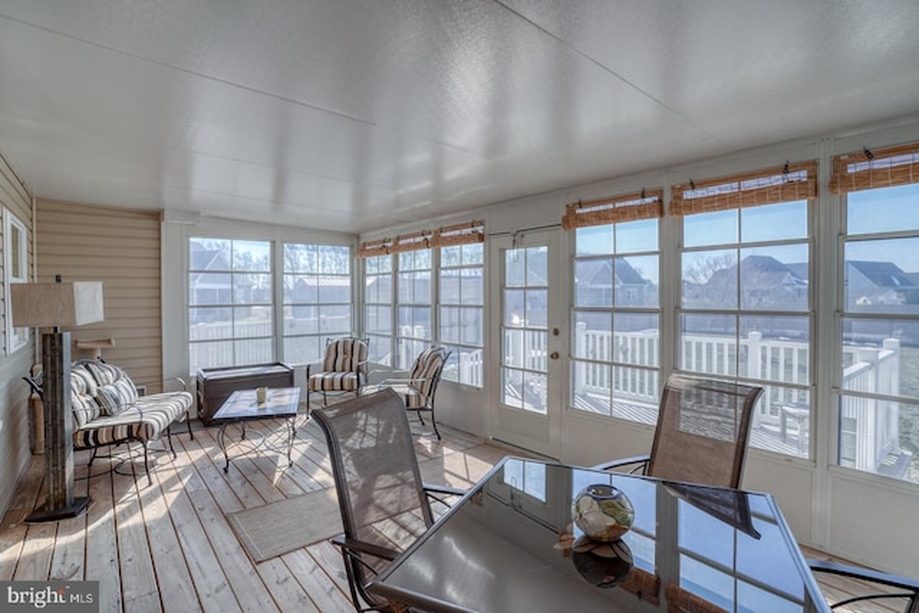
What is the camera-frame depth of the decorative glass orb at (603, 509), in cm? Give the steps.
Edge pixels: (571, 512), (634, 512)
True span parallel to the image plane ≈ 19.4 cm
Span in the image = 634 − 571 = 63 px
Focal length ≈ 440 px
Depth = focal length × true span ÷ span in the image = 440 × 19.4 ÷ 63 = 135.5 cm
